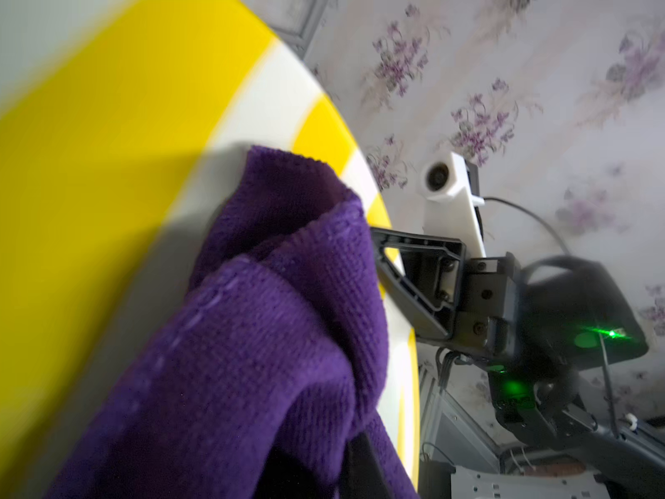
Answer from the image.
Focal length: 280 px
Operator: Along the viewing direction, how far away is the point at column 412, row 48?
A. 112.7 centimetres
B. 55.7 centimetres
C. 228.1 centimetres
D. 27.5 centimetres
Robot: B
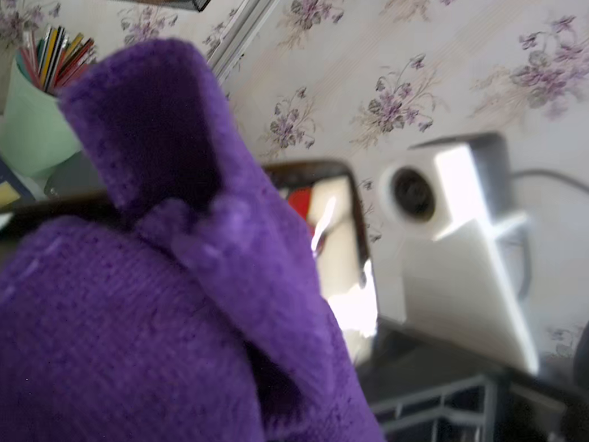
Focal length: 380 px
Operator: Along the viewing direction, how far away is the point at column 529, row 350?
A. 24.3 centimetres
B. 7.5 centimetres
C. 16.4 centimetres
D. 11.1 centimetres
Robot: C
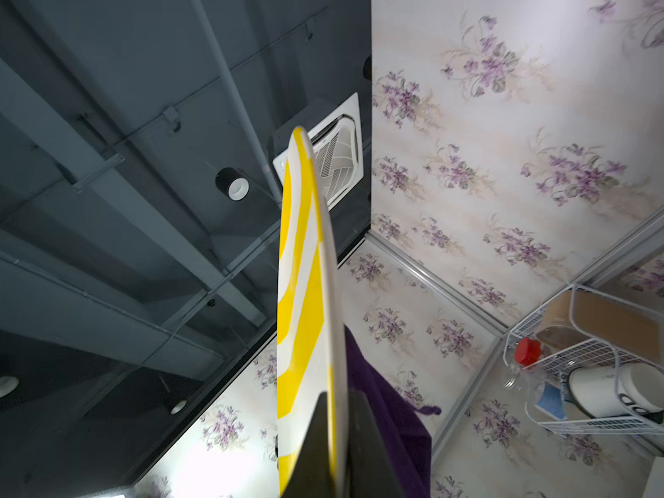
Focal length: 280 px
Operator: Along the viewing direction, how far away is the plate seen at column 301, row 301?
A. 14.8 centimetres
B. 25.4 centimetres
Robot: A
